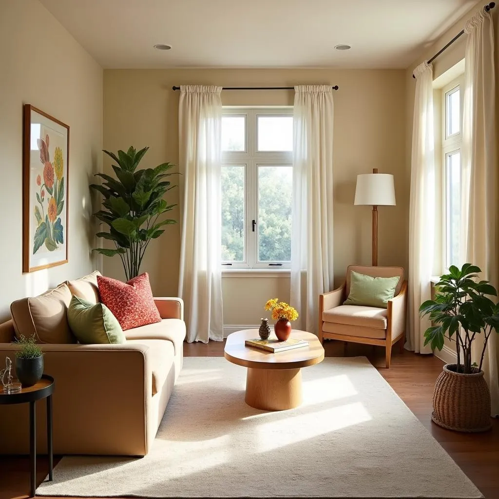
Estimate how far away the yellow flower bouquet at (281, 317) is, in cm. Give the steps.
Edges: (271, 298), (287, 339)
Real span ~ 31.9 cm
Apparent span = sqrt((287 - 271)**2 + (339 - 298)**2) = 44 px
Focal length ~ 500 px
Distance from the camera = focal length * real span / apparent span = 500 * 31.9 / 44 = 362.5 cm
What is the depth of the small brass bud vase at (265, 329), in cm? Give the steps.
Edges: (263, 318), (265, 340)
Real span ~ 16.2 cm
Apparent span = sqrt((265 - 263)**2 + (340 - 318)**2) = 22 px
Distance from the camera = focal length * real span / apparent span = 500 * 16.2 / 22 = 368.2 cm
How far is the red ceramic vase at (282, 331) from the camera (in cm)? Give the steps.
Edges: (282, 318), (282, 341)
Real span ~ 16.5 cm
Apparent span = 341 - 318 = 23 px
Distance from the camera = focal length * real span / apparent span = 500 * 16.5 / 23 = 358.7 cm
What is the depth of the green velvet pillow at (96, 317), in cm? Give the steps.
Edges: (68, 324), (120, 324)
Real span ~ 29.3 cm
Apparent span = 120 - 68 = 52 px
Distance from the camera = focal length * real span / apparent span = 500 * 29.3 / 52 = 281.7 cm
